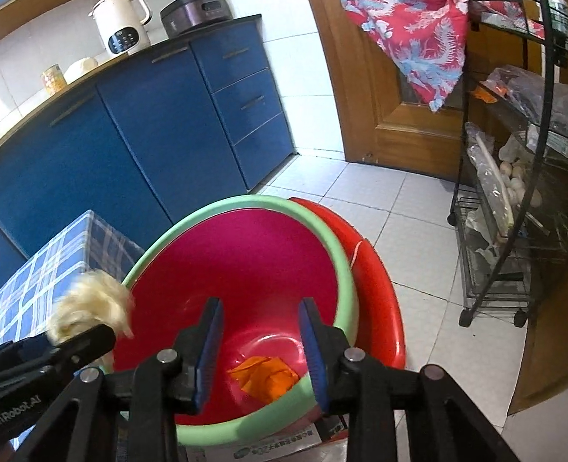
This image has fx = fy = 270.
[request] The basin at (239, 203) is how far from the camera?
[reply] 11.5 inches
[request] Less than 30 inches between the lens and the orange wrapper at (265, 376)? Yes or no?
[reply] Yes
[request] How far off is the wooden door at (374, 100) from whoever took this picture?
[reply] 37.4 inches
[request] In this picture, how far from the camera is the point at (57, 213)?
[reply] 22.0 inches
